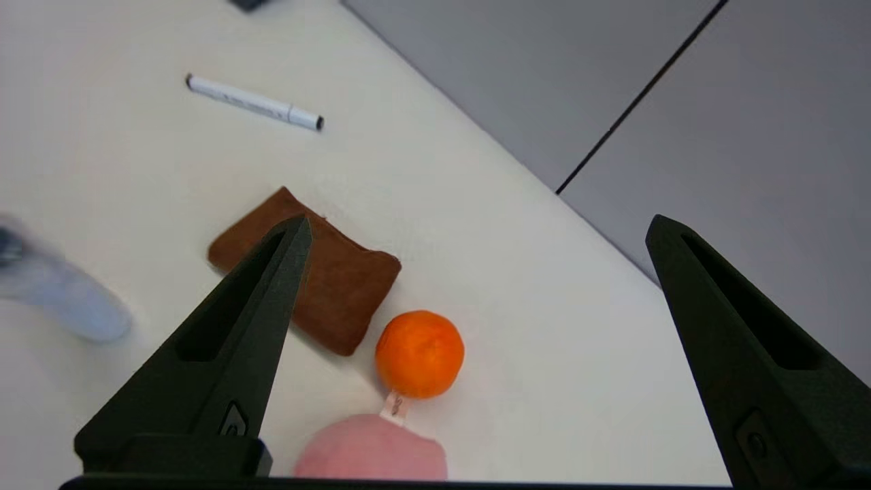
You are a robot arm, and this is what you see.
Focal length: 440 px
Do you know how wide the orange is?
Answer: 7.1 cm wide.
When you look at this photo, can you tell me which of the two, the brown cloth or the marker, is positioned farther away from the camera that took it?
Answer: The marker is deeper.
